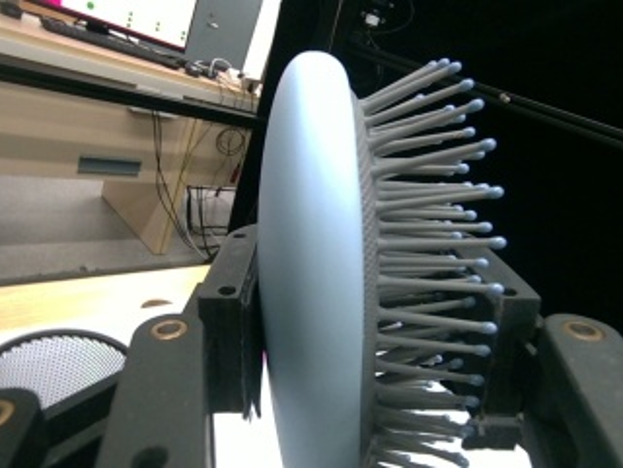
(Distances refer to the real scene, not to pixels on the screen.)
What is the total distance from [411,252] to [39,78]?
106.9 cm

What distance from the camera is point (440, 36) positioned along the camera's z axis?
1261 millimetres

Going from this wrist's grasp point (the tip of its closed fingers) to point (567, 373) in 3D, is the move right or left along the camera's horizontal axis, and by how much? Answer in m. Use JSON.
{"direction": "right", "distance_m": 0.030}

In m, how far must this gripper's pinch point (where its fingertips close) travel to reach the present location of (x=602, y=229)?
1.117

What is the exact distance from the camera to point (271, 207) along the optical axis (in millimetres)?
75

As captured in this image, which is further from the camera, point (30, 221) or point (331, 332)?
point (30, 221)

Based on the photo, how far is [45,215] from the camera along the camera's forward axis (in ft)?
5.586

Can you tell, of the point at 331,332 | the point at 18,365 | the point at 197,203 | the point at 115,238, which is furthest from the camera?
the point at 197,203

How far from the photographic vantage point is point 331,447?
71 millimetres

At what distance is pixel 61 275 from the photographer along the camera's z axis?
55.64 inches

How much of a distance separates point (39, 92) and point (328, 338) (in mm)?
1425

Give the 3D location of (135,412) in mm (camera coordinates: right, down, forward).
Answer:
(-22, 23, 53)

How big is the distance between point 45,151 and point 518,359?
1.508 meters

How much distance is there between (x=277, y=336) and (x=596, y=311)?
118.7cm

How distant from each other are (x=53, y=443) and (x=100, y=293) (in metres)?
0.480

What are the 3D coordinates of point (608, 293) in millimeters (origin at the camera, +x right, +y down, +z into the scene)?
(702, 141, 1004)

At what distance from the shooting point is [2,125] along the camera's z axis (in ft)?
3.848

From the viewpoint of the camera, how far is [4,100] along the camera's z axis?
44.97 inches

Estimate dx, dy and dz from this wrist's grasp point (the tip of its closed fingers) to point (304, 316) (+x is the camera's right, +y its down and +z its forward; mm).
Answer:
(-9, 6, -44)

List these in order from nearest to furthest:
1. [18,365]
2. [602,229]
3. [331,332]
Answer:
1. [331,332]
2. [18,365]
3. [602,229]

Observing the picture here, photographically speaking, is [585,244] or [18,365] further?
[585,244]

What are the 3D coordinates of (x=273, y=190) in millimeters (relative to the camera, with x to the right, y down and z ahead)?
(-7, -8, 74)

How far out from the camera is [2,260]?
1374 mm

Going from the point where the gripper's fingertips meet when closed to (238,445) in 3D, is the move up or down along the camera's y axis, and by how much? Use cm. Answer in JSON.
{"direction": "down", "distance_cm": 17.1}

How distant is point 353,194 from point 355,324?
0.070 feet

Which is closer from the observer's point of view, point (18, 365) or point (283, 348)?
point (283, 348)

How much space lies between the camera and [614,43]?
968mm
